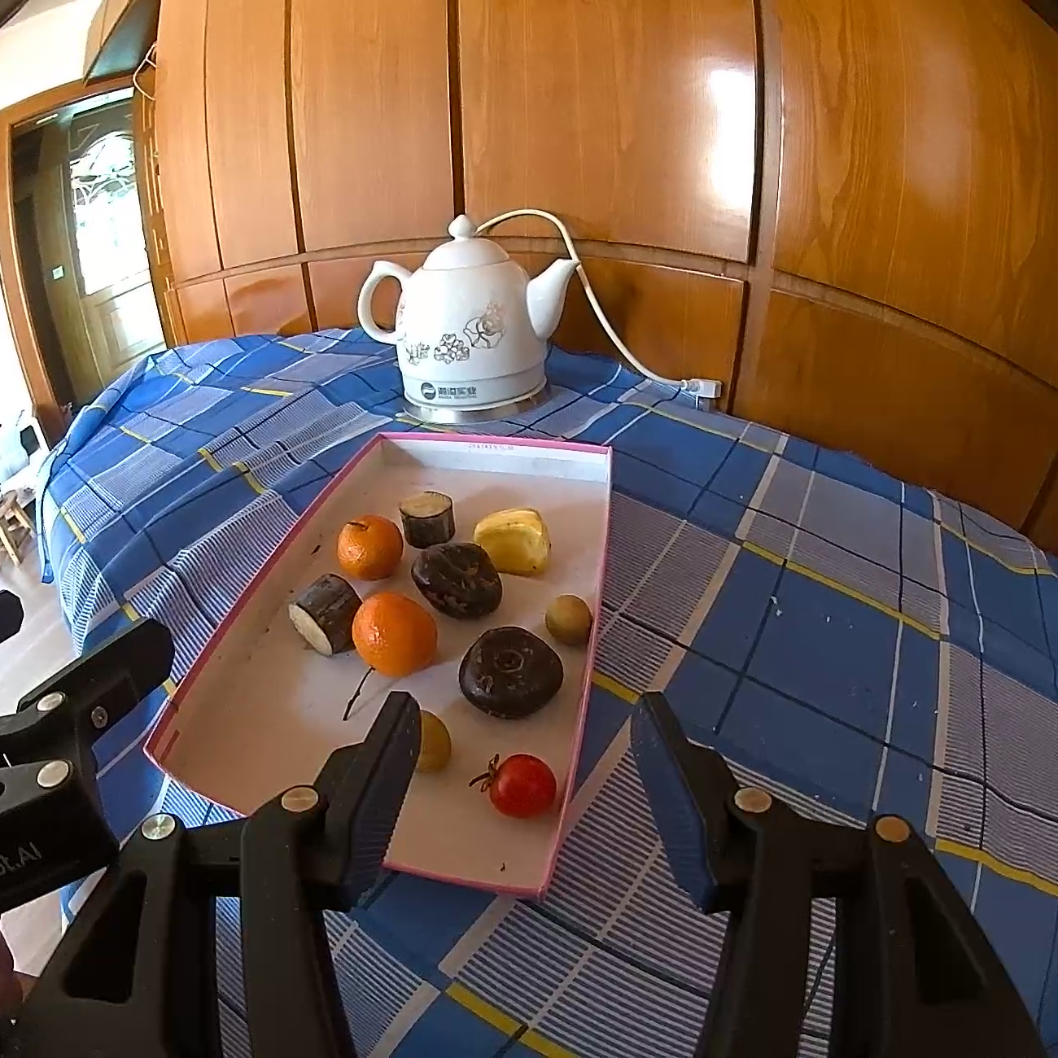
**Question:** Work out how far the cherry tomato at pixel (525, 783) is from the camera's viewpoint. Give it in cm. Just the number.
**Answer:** 17.9

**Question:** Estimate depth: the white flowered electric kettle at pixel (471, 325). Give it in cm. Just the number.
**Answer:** 40.8

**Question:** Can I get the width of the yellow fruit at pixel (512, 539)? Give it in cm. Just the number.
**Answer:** 4.6

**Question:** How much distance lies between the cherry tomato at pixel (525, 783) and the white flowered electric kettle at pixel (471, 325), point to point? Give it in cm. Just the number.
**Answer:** 37.9

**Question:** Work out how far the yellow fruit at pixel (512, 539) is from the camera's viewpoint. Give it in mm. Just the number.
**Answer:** 293

